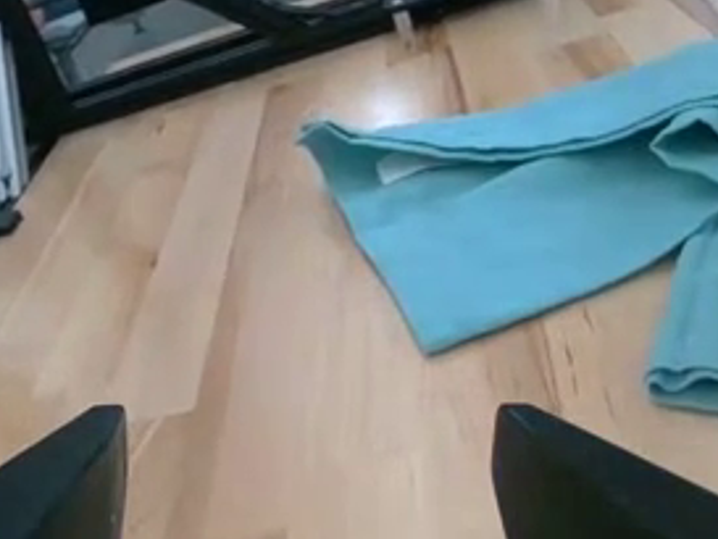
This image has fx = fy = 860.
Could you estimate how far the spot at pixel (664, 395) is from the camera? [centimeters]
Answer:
~29.0 cm
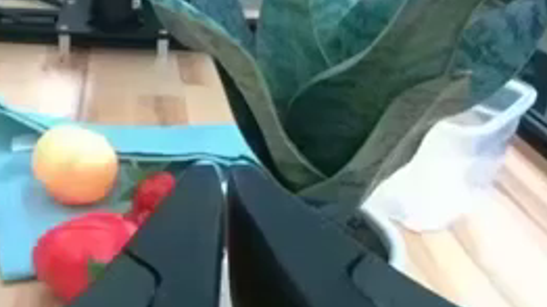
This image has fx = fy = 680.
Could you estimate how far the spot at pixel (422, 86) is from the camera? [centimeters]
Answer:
~22.5 cm
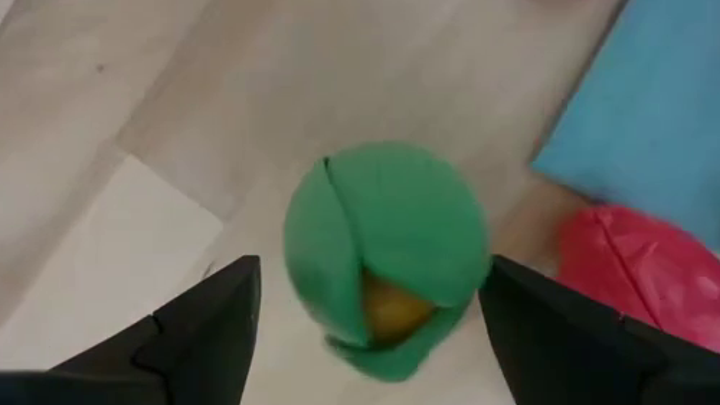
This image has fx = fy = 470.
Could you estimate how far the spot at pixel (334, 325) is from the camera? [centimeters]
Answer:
~8.4 cm
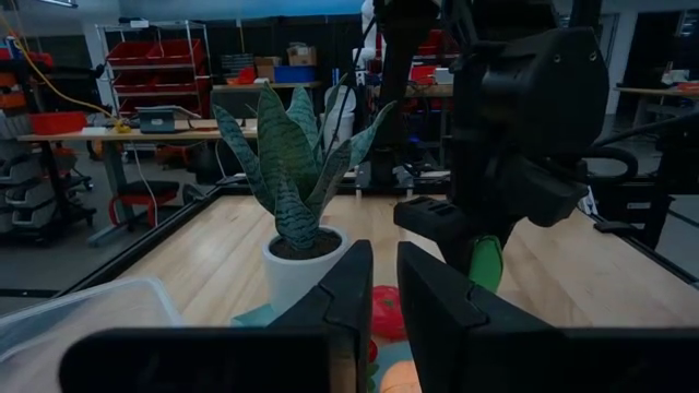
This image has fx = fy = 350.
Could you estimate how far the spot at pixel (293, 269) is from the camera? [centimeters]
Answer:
~35.0 cm
